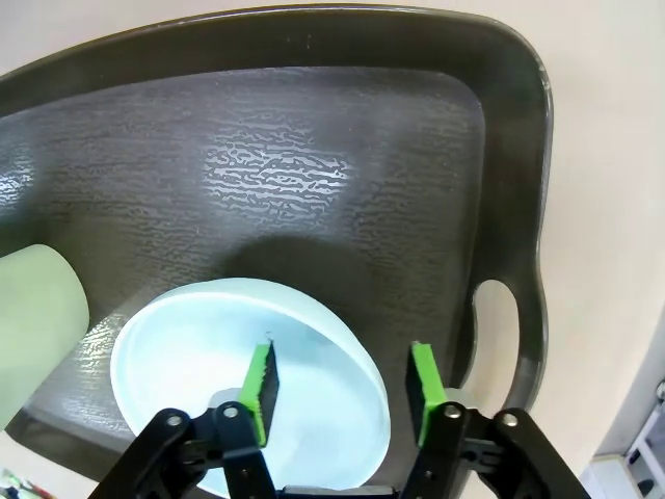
Estimate how far from the lens the point at (61, 424) is. Measure in centimeters. Leave out the unit. 23.3
farther from camera: the point at (257, 67) than the blue bowl seen at (208, 363)? No
At what distance from the camera does the point at (395, 387) appear? Measure in centimeters. Leave out the unit. 18.5
How far is the point at (20, 173) from where the picture was taken? Measure in centimeters. Leave out the unit. 15.4
How far away from the viewer does the point at (300, 450) sit? Measure in centimeters. Leave out the unit. 14.9
Please compute the straight-line distance between the blue bowl seen at (208, 363) and the point at (300, 450). Measure in centimeters. Leave out the unit. 5.6
